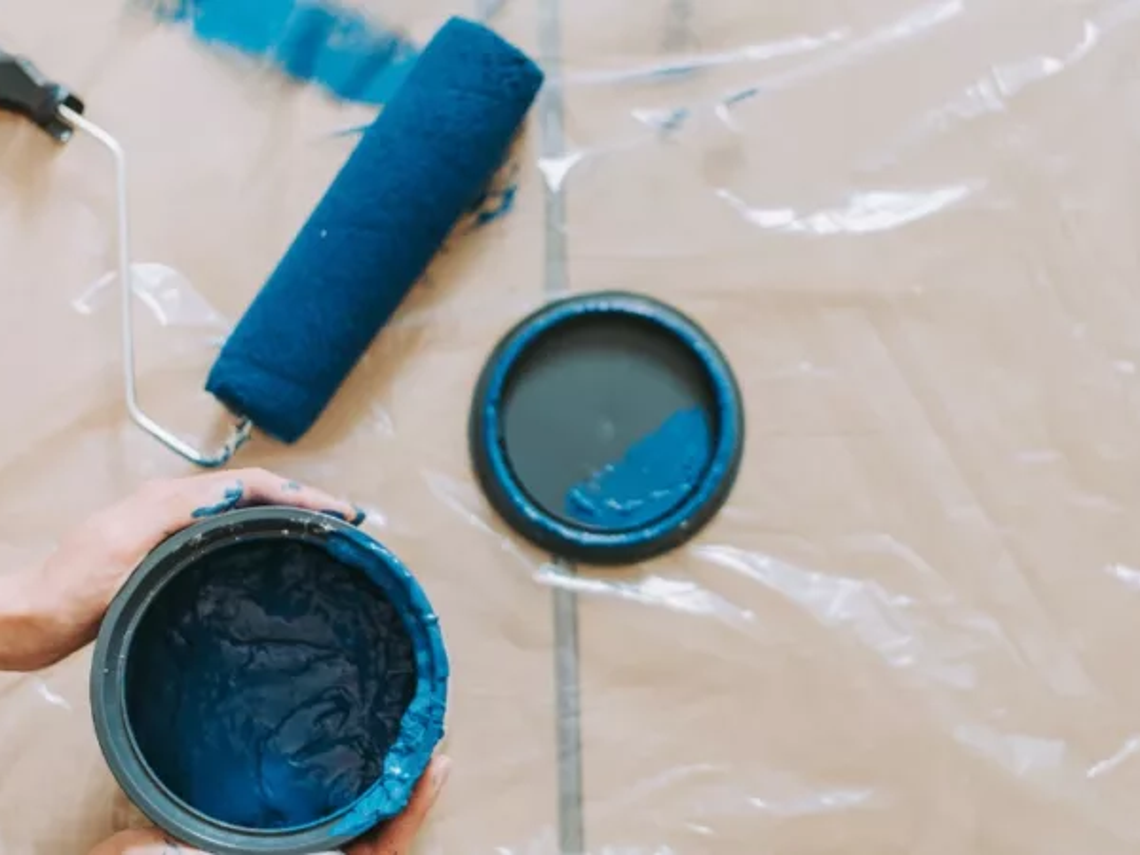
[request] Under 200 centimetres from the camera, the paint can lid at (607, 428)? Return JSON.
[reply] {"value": true}
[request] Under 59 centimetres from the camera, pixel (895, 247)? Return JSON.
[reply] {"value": false}
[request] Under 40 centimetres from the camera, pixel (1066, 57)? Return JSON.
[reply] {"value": false}
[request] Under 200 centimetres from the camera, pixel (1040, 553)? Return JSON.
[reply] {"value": true}
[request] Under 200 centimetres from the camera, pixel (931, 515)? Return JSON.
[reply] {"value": true}
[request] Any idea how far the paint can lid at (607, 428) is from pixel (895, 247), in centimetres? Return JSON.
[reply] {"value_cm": 17}
